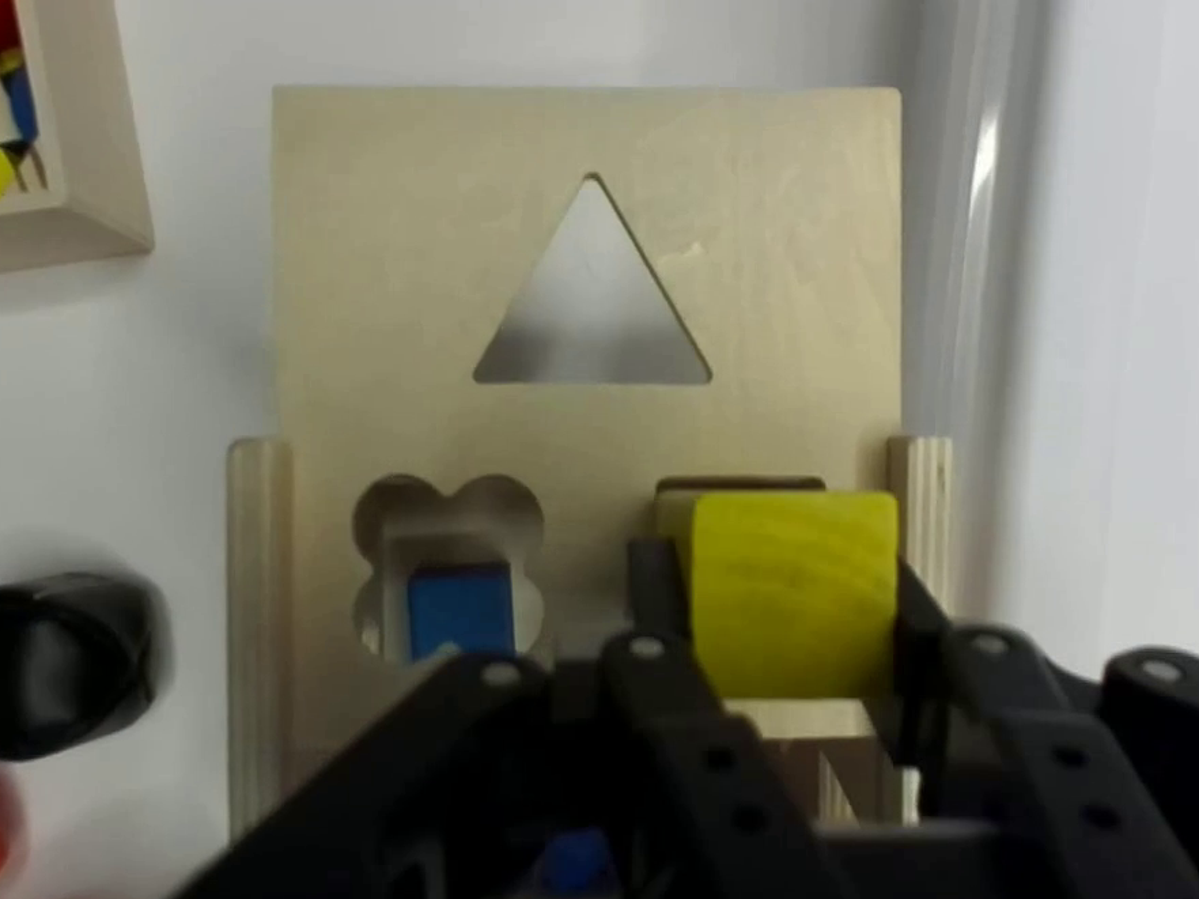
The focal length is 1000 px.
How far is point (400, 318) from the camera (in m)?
0.198
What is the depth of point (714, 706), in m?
0.112
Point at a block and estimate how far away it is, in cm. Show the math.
Location: (793, 600)
Endpoints: (688, 595), (896, 595)
Apparent size = 896 - 688 = 208 px
Actual size ~ 3.0 cm
Depth = focal length * actual size / apparent size = 1000 * 3.0 / 208 = 14.4 cm
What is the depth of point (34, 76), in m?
0.259
